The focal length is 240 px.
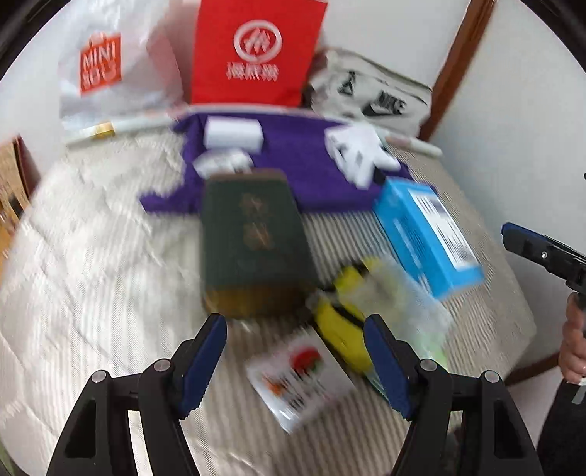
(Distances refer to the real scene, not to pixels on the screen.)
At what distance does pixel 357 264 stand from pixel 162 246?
19.3 cm

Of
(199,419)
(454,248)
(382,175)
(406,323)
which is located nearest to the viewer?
(199,419)

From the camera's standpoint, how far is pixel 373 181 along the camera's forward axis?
0.325 metres

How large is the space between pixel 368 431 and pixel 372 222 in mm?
251

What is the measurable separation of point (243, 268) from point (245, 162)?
186 mm

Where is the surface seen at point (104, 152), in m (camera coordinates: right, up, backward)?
(-0.309, 0.148, -0.281)

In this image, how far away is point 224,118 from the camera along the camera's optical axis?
334 millimetres

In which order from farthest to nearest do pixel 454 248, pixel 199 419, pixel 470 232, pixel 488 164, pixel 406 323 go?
pixel 488 164 > pixel 470 232 > pixel 454 248 > pixel 406 323 > pixel 199 419

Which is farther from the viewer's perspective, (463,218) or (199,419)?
(463,218)

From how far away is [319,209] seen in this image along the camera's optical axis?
11.04 inches

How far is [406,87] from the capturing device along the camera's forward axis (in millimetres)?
452

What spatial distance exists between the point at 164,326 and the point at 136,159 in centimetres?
25.9

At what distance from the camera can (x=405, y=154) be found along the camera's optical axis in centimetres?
50.2

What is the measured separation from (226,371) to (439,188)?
52.5 centimetres

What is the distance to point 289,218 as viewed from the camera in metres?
0.186

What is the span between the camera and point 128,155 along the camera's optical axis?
0.287m

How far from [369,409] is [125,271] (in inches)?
10.21

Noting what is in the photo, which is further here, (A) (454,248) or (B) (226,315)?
(A) (454,248)

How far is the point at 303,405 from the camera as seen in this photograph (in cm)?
15.2

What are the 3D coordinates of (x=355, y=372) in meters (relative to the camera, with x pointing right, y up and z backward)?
(0.056, -0.118, -0.180)

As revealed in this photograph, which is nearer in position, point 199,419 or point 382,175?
point 199,419

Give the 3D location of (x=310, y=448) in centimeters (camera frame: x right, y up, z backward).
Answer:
(1.3, -16.4, -13.1)

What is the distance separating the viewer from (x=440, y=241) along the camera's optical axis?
0.227 m
